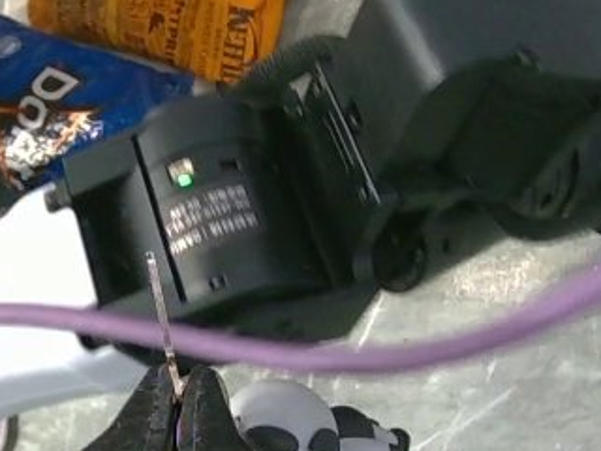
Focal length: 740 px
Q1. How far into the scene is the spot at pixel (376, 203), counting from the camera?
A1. 20.7 cm.

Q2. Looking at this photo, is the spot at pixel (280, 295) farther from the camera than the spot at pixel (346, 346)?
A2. No.

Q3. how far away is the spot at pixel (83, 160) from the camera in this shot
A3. 22.9 cm.

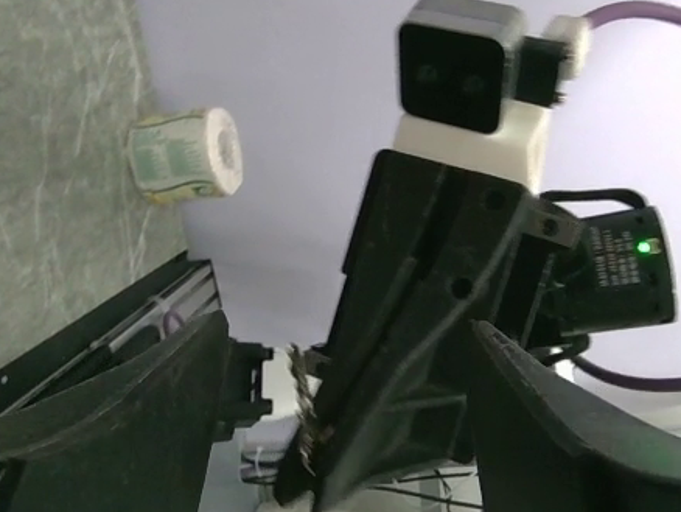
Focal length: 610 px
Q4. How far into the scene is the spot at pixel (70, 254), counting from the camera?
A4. 54.7 cm.

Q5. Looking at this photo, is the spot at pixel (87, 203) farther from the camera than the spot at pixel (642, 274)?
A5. Yes.

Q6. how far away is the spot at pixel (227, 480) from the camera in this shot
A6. 83.8 cm.

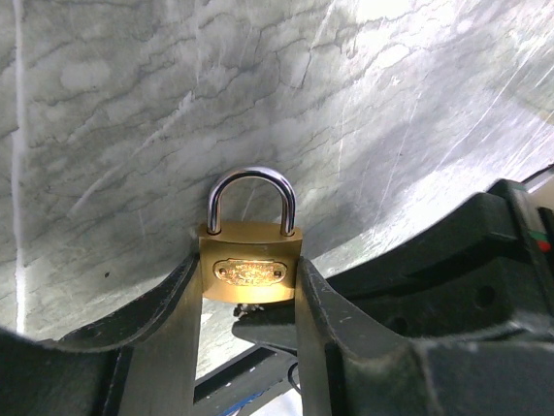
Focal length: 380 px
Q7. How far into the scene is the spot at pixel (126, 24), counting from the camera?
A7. 8.0 cm.

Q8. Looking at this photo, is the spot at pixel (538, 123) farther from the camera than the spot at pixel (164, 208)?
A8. Yes.

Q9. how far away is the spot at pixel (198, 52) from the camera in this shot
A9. 9.4 cm.

